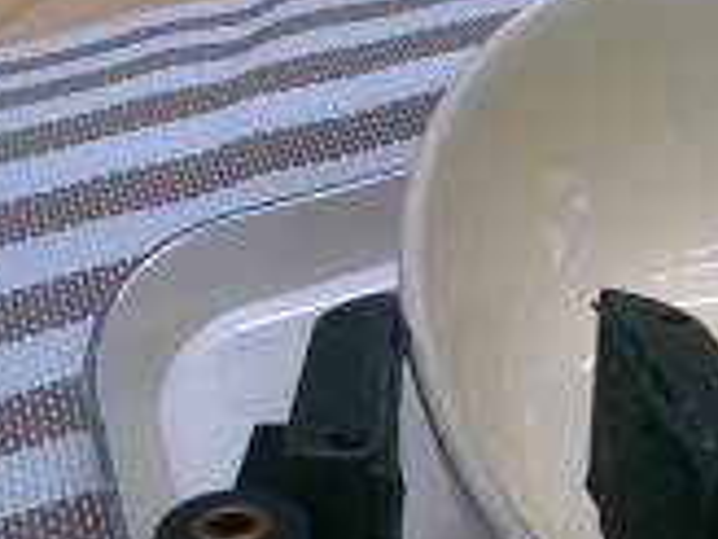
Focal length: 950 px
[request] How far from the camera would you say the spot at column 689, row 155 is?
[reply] around 150 millimetres
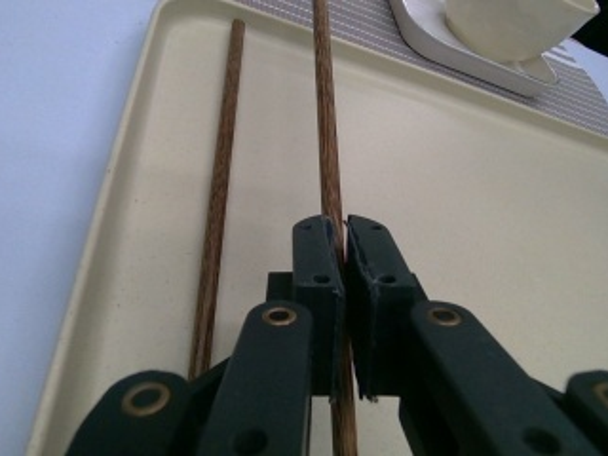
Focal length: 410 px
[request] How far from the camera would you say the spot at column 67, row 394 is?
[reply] around 97 millimetres
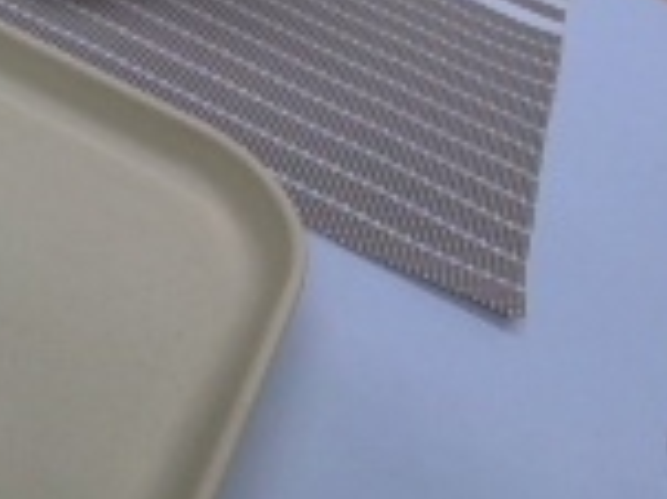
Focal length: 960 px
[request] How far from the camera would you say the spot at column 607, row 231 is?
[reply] around 266 millimetres
